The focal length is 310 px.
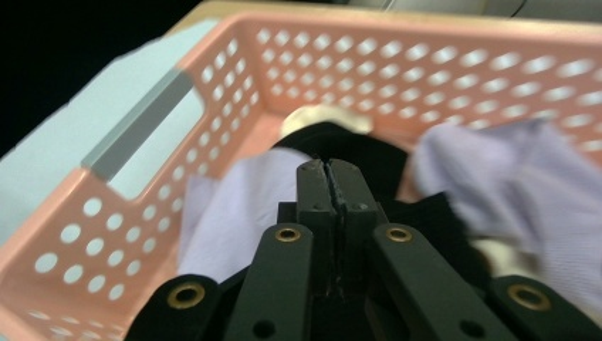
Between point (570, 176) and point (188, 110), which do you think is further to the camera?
point (188, 110)

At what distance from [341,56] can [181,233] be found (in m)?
0.154

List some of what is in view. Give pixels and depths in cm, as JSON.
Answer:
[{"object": "lilac cloth", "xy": [233, 206], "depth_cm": 17.7}, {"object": "black cloth", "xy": [369, 152], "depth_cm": 18.3}]

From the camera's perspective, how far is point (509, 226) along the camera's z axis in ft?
0.507

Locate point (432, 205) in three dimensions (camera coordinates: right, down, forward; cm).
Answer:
(7.1, 1.9, 16.5)

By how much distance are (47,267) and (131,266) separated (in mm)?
44

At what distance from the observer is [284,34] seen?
8.30 inches

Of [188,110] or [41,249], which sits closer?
[41,249]

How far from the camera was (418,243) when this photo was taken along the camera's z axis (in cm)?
6.8

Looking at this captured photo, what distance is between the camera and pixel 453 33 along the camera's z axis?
0.532ft

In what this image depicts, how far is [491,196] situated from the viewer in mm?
159

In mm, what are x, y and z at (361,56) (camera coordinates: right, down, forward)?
(39, -72, 196)

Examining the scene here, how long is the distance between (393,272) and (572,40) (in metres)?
0.159

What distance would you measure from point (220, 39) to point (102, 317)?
0.180 metres

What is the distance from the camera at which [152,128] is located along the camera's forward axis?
176 millimetres

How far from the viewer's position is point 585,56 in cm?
14.5

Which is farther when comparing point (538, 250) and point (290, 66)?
point (290, 66)

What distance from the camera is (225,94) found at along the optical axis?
21.9 cm
